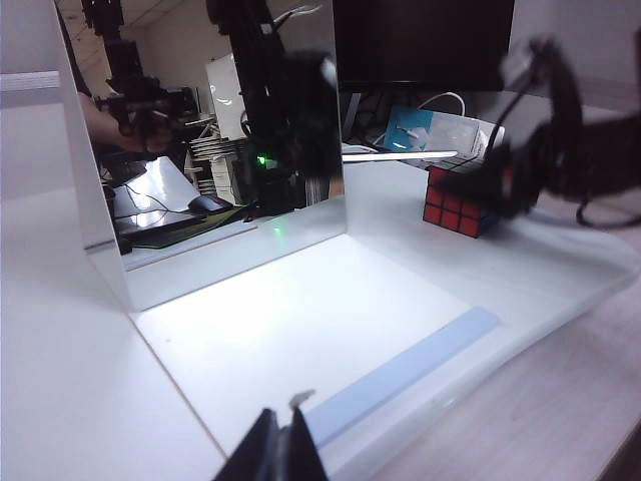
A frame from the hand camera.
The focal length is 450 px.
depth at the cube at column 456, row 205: 42cm
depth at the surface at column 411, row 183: 54cm
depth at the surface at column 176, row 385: 25cm
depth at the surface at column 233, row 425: 23cm
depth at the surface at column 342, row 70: 60cm
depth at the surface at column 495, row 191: 38cm
